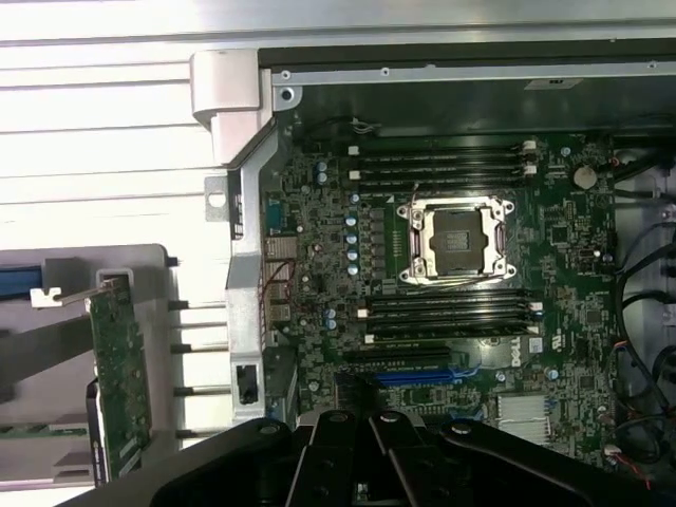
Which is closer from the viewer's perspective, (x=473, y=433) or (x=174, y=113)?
(x=473, y=433)

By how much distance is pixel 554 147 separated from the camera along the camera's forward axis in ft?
1.178

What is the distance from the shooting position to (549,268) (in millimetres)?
362

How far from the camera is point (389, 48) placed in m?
0.206

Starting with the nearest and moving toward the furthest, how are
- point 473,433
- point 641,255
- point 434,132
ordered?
point 473,433 → point 434,132 → point 641,255

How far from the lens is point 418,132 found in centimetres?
33.8

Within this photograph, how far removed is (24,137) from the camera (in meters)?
0.370

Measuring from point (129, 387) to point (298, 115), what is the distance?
24.7 cm

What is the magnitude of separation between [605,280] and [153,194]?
1.345 ft

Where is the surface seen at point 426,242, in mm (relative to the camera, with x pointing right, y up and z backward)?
(76, 14, -355)

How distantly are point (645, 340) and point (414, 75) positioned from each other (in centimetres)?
34.3

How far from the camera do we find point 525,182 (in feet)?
1.174

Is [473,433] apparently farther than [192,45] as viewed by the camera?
No

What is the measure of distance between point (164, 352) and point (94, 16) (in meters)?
0.307

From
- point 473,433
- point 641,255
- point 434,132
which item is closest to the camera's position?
point 473,433

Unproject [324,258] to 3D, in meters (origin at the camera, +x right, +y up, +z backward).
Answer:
(-0.010, 0.000, -0.357)

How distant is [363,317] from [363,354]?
0.033 m

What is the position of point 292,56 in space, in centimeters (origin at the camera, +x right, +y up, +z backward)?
(-2.2, 10.0, -20.5)

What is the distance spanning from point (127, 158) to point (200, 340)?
0.580 feet

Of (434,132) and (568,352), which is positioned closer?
(434,132)

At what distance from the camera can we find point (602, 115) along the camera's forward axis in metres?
0.317

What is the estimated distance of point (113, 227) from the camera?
0.374 metres

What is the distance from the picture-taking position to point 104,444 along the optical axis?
0.972 ft
